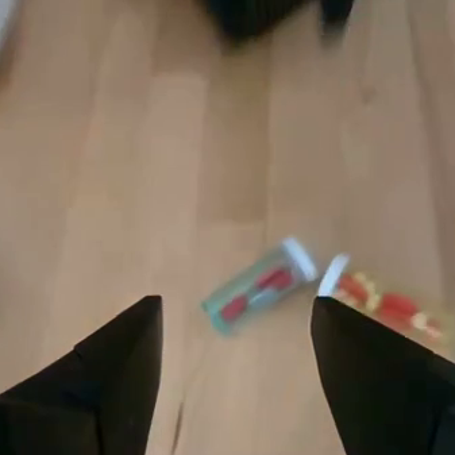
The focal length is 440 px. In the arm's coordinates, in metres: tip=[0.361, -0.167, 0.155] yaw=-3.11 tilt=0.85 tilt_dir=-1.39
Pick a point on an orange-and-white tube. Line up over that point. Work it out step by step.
Orange-and-white tube: at (385, 305)
Spot straight below the gripper: (258, 396)
Gap right in the image ≈ 0.068 m
Gap up in the image ≈ 0.041 m
Image right, in the arm's axes = (cos(yaw), sin(yaw)) = (cos(-3.11), sin(-3.11)) = (-1.000, -0.032)
Image up, in the arm's axes = (-sin(yaw), cos(yaw)) = (0.032, -1.000)
Move = gap right * image right + gap up * image up = 0.068 * (-1.000, -0.032) + 0.041 * (0.032, -1.000) = (-0.067, -0.043) m
Target = tip + move = (0.361, -0.167) + (-0.067, -0.043) = (0.294, -0.210) m
Length of the move = sqrt((-0.067)^2 + (-0.043)^2) = 0.080 m
Lined up to begin with (within 0.02 m)? 0.080 >= 0.02, so no
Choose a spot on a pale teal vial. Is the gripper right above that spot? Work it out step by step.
Pale teal vial: at (254, 292)
Spot straight below the gripper: (258, 396)
Gap right in the image ≈ 0.002 m
Gap up in the image ≈ 0.056 m
Image right, in the arm's axes = (cos(yaw), sin(yaw)) = (cos(-3.11), sin(-3.11)) = (-1.000, -0.032)
Image up, in the arm's axes = (-sin(yaw), cos(yaw)) = (0.032, -1.000)
Move = gap right * image right + gap up * image up = 0.002 * (-1.000, -0.032) + 0.056 * (0.032, -1.000) = (0.000, -0.056) m
Target = tip + move = (0.361, -0.167) + (0.000, -0.056) = (0.361, -0.223) m
Length of the move = sqrt(0.000^2 + (-0.056)^2) = 0.056 m
Lined up (within 0.02 m)? 0.056 >= 0.02, so no
